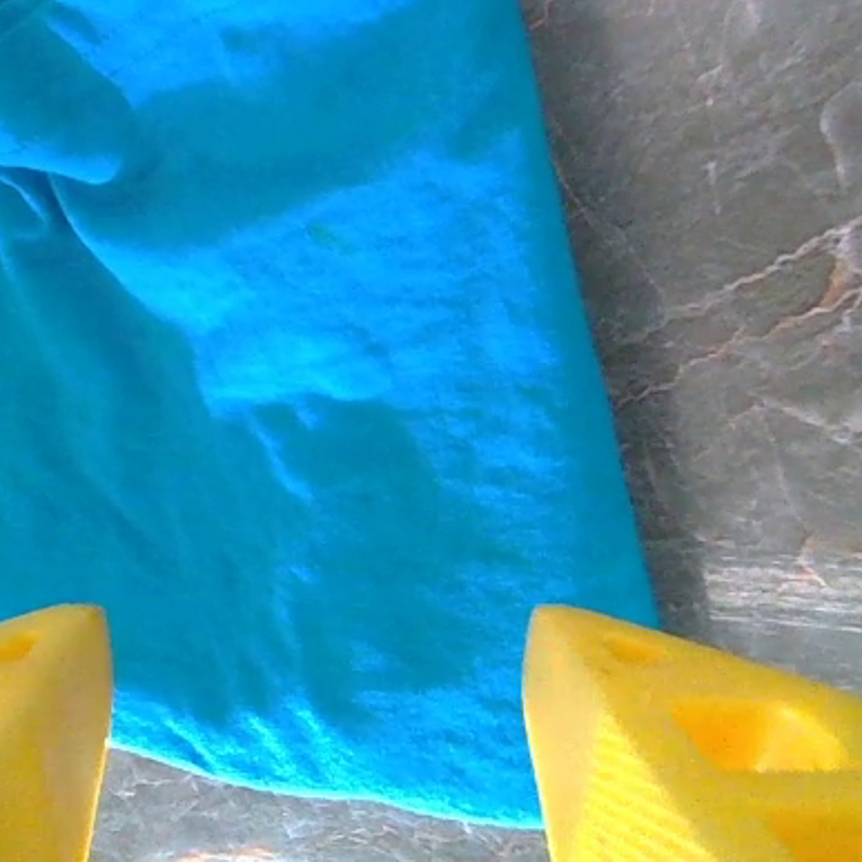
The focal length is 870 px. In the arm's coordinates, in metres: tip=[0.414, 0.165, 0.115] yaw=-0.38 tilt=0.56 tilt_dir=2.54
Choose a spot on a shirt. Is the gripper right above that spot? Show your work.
Shirt: pixel (197, 283)
Where the gripper would land: (542, 400)
Offset right in the image: about -0.069 m
Offset up in the image: about 0.013 m
Image right, in the arm's axes = (cos(yaw), sin(yaw)) = (cos(-0.38), sin(-0.38)) = (0.929, -0.371)
Image up, in the arm's axes = (-sin(yaw), cos(yaw)) = (0.371, 0.929)
Move = offset right * image right + offset up * image up = -0.069 * (0.929, -0.371) + 0.013 * (0.371, 0.929) = (-0.059, 0.038) m
Target = tip + move = (0.414, 0.165) + (-0.059, 0.038) = (0.355, 0.203) m
Length of the move = sqrt((-0.059)^2 + 0.038^2) = 0.070 m
Lined up (within 0.02 m)? 0.070 >= 0.02, so no
